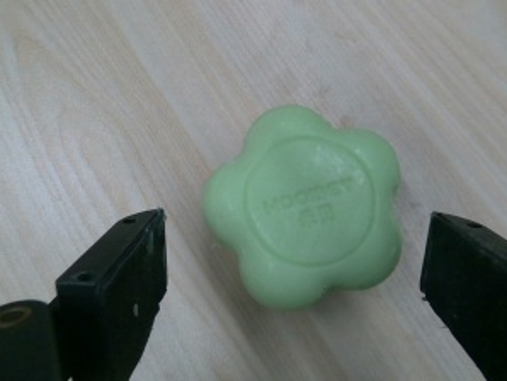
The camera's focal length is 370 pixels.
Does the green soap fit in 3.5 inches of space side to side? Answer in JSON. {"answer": true}
